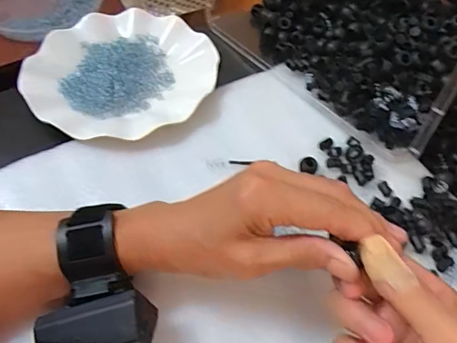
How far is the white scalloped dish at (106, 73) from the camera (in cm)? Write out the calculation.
Opposite edges: (19, 73), (217, 78)
Actual span ≈ 20.3 cm
Span in pixels = √((217 - 19)² + (78 - 73)²) = 198 px
Focal length ≈ 430 px
Depth = focal length · actual span / span in pixels = 430 · 20.3 / 198 = 44.1 cm
